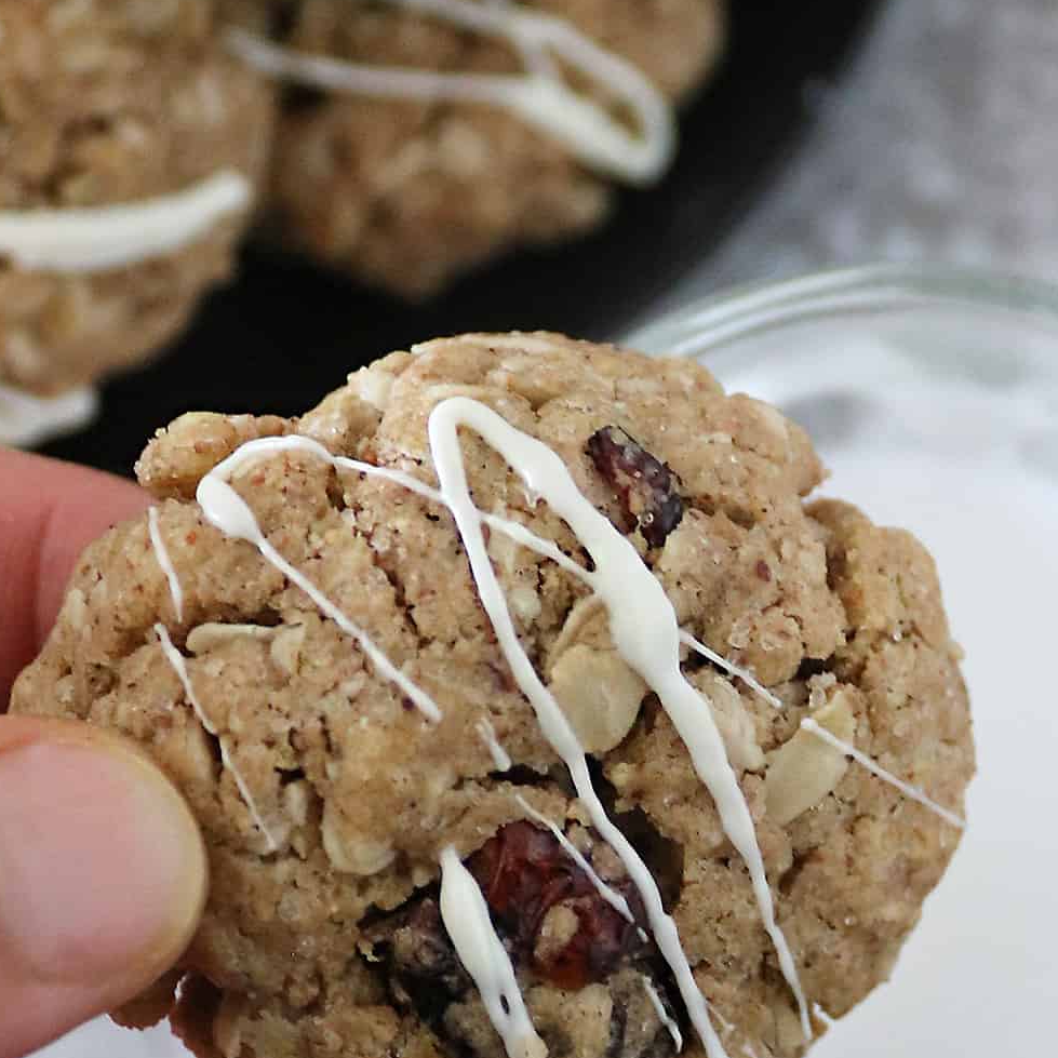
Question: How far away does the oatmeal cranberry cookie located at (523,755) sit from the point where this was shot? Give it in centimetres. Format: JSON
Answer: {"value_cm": 19.3}

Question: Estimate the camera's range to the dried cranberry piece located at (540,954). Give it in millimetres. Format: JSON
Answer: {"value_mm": 194}

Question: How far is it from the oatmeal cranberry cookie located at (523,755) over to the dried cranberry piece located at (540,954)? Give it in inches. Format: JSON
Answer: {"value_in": 0.4}

